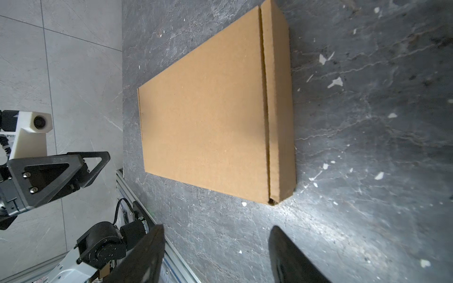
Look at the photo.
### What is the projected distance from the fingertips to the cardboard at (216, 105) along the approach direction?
11.0 centimeters

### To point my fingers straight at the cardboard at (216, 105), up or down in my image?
up

